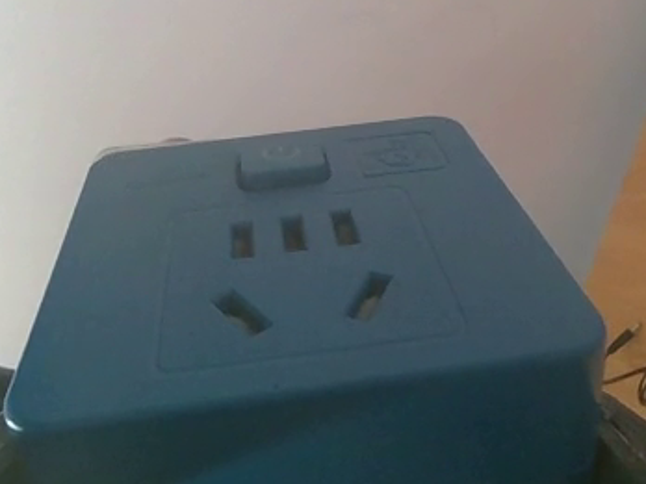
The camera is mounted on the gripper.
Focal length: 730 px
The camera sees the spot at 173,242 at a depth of 9 cm.
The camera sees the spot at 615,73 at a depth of 75 cm.
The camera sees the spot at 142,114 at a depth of 66 cm.
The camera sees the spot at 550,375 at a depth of 7 cm.
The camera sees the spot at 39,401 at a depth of 7 cm.
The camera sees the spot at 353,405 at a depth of 7 cm.
